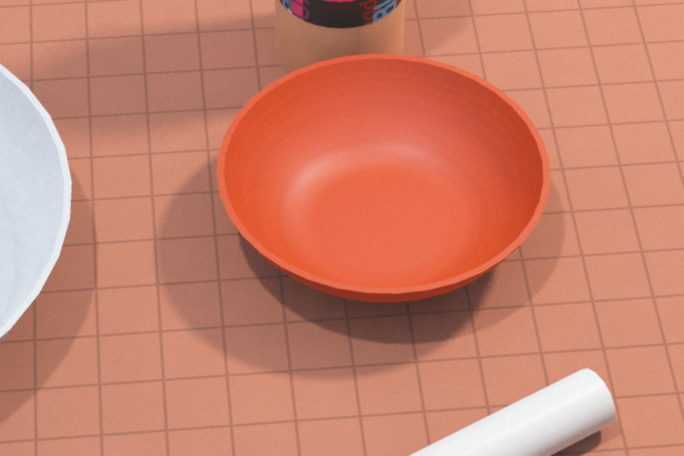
depth reading for point (523,16) - 110 centimeters
point (5,144) observed depth - 101 centimeters
the bowl at (383,176) range from camera - 103 centimeters
point (271,392) camera range - 95 centimeters
range to point (263,229) - 99 centimeters
